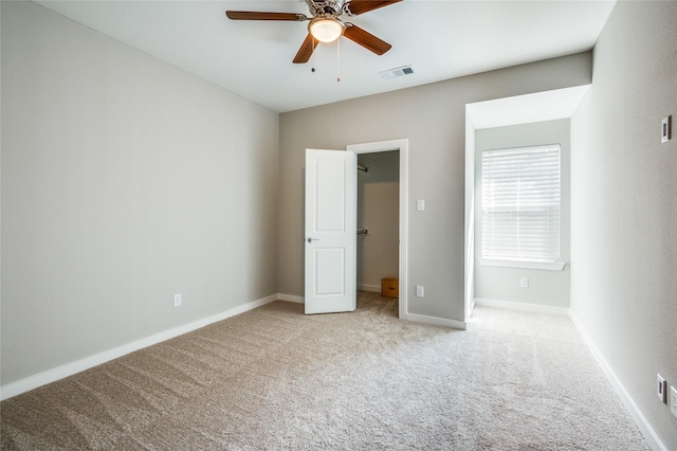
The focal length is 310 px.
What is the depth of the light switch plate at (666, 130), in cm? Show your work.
Opposite edges: (666, 116), (666, 142)
True span ≈ 12.4 cm
Apparent span = 142 - 116 = 26 px
Distance = focal length · true span / apparent span = 310 · 12.4 / 26 = 147.8 cm
